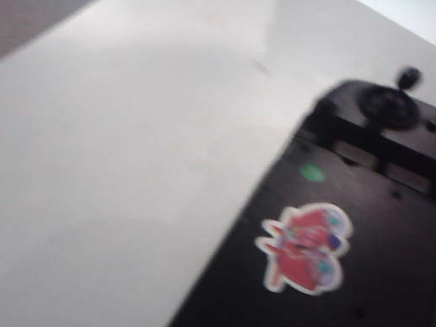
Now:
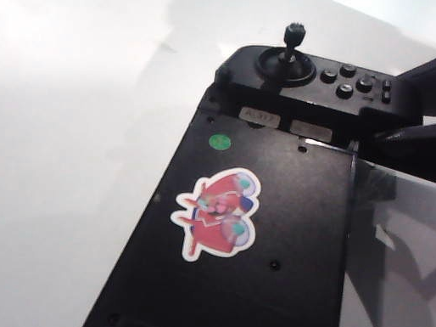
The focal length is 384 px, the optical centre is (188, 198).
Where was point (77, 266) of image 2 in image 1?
[154, 272]
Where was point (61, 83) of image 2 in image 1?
[158, 89]
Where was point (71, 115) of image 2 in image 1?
[164, 122]
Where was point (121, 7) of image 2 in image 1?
[222, 22]
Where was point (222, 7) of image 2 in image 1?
[320, 35]
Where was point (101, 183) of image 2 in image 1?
[185, 193]
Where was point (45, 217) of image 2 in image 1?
[129, 218]
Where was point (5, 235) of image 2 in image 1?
[91, 229]
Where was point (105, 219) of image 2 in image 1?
[185, 230]
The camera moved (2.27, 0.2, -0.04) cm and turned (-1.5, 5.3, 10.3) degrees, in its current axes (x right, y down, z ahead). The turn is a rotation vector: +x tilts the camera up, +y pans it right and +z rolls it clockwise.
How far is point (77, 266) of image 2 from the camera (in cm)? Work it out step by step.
Match in image 1: (154, 272)
Lens distortion: small
With the camera's turn undone = (154, 272) rotated by (1.5, -5.3, -10.3) degrees = (131, 271)
Shift in x = 131 - 77 = 54 px
Pixels from centre = 131 - 188 = -57 px
Depth = (focal length * move right - pixels from centre * move ahead) / shift = (384 * 2.27 - (-57) * (-0.04)) / 54 = (871.68 - 2.28) / 54 = 869.4 / 54 = 16.1 cm
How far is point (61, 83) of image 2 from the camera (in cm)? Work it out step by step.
Match in image 1: (158, 89)
Lens distortion: small
With the camera's turn undone = (158, 89) rotated by (1.5, -5.3, -10.3) degrees = (101, 87)
Shift in x = 101 - 61 = 40 px
Pixels from centre = 101 - 188 = -87 px
Depth = (focal length * move right - pixels from centre * move ahead) / shift = (384 * 2.27 - (-87) * (-0.04)) / 40 = (871.68 - 3.48) / 40 = 868.2 / 40 = 21.7 cm
